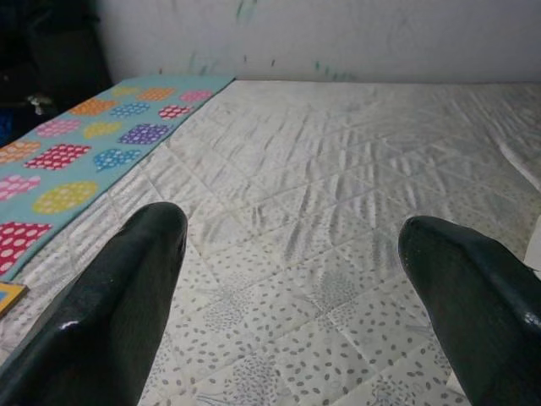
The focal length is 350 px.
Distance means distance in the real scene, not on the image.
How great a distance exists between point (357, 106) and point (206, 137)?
494 millimetres

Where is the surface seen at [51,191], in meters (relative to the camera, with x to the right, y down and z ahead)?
(-0.505, -0.026, 0.768)

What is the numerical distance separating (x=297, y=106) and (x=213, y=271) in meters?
0.74

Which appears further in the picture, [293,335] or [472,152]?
[472,152]

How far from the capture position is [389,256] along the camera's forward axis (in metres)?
0.55

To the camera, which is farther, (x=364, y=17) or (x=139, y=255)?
(x=364, y=17)

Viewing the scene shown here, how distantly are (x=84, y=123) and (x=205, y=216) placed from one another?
2.306ft

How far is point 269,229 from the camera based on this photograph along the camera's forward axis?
61.0 cm

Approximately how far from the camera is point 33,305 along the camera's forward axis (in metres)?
0.51

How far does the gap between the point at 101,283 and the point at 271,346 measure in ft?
1.32

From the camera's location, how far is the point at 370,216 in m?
0.63

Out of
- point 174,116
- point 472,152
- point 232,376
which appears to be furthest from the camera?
point 174,116

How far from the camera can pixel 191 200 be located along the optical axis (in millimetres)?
703

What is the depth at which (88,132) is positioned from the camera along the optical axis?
1.02 meters

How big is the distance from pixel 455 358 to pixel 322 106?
109.1 centimetres

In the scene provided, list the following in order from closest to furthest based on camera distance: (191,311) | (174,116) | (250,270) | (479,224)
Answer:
(191,311)
(250,270)
(479,224)
(174,116)

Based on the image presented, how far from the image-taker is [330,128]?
3.139 feet

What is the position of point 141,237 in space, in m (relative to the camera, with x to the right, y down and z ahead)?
(-0.030, 0.008, 0.076)

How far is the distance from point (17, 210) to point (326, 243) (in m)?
0.65

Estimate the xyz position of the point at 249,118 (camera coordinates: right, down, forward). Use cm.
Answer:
(-7.9, -25.7, 105.1)

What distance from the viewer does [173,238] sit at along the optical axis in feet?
0.29

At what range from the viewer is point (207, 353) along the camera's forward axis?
425mm

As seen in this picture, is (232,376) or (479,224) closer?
(232,376)
